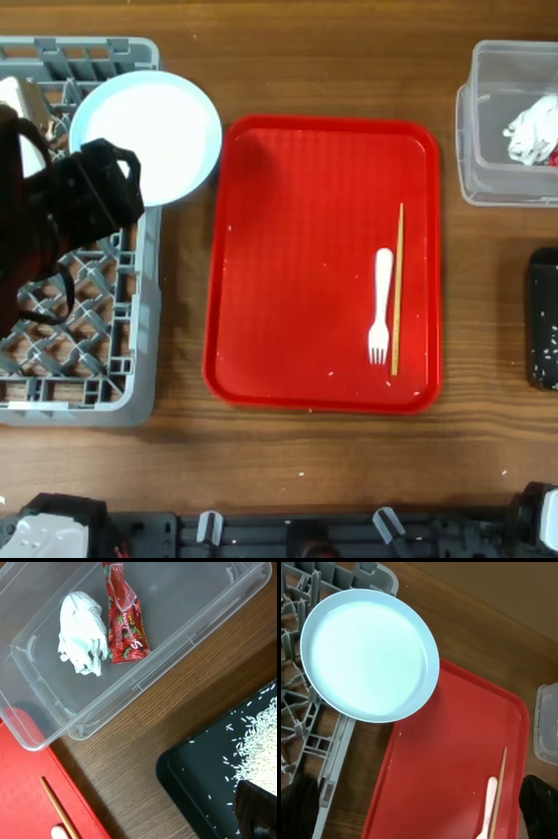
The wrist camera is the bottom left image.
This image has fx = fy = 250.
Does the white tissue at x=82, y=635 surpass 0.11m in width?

no

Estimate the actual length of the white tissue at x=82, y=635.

roughly 0.101m

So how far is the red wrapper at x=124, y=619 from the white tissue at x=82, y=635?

roughly 0.058m

